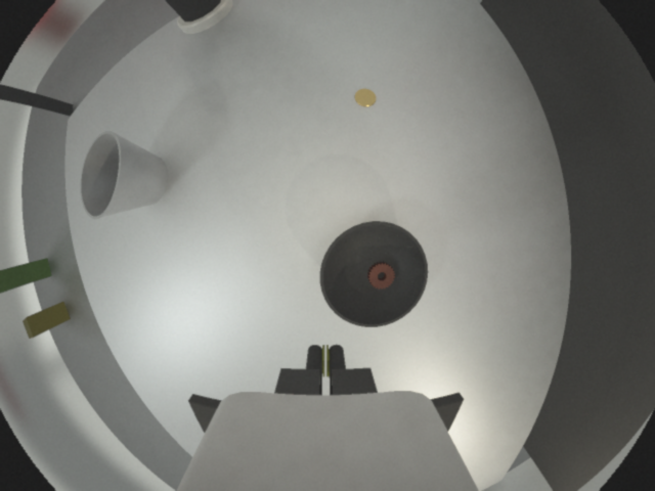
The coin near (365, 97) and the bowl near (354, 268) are 0.18 metres apart.
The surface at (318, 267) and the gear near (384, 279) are 0.07 metres apart.
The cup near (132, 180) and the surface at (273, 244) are 0.16 metres apart.
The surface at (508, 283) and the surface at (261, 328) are 0.32 metres apart.
